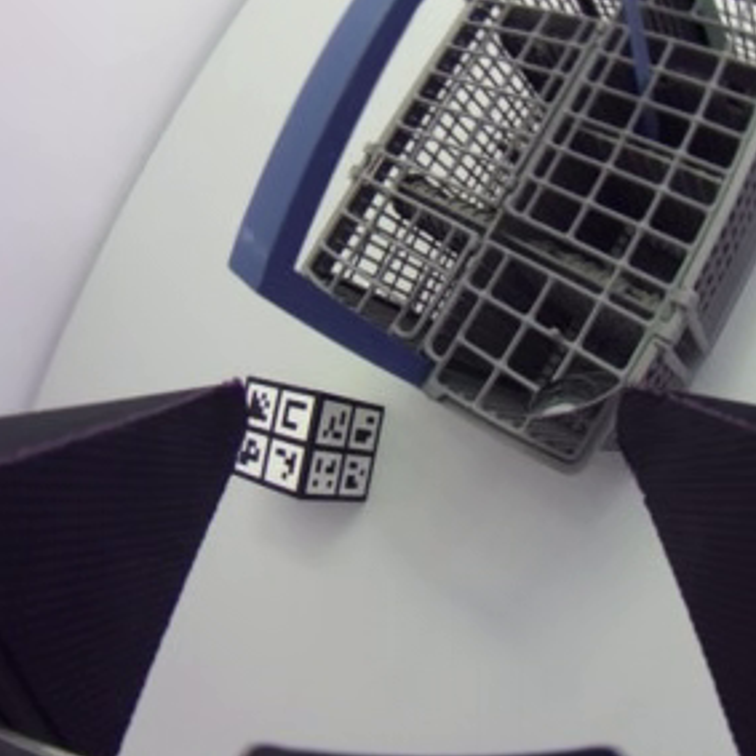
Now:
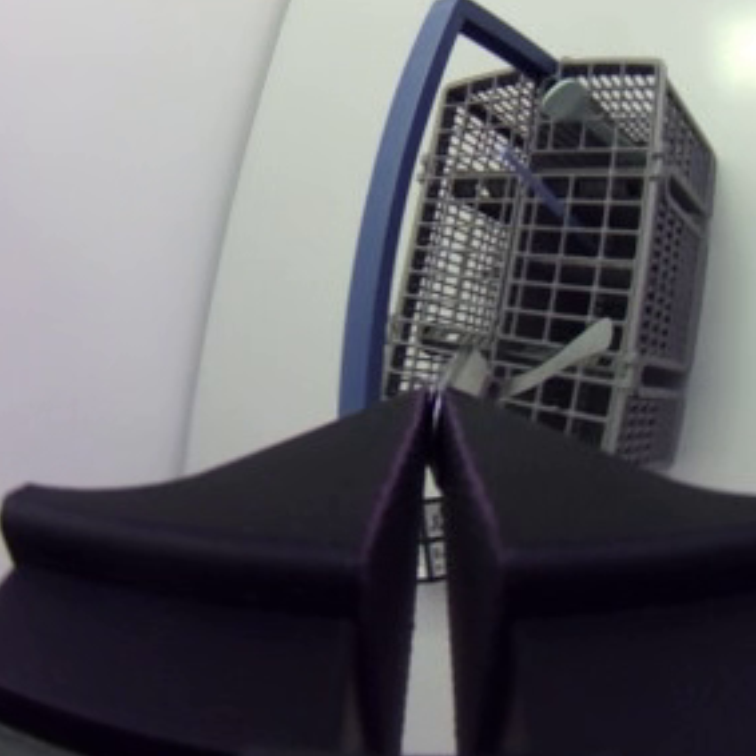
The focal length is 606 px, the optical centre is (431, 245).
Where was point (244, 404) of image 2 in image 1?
[173, 227]
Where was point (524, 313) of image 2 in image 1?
[553, 191]
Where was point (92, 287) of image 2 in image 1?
[56, 51]
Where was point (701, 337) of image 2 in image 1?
[735, 318]
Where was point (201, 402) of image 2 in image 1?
[131, 212]
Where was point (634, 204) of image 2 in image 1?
[746, 101]
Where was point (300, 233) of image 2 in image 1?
[299, 57]
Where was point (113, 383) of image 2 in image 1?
[44, 163]
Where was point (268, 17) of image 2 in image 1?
out of view
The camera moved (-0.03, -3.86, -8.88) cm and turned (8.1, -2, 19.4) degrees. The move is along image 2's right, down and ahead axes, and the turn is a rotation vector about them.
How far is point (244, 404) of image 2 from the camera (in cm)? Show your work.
In image 1: (173, 227)
Lens distortion: too large to triangulate
Estimated depth ≈ 63.0 cm
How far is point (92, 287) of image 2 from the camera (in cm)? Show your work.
In image 1: (56, 51)
Lens distortion: too large to triangulate
Estimated depth ≈ 62.0 cm
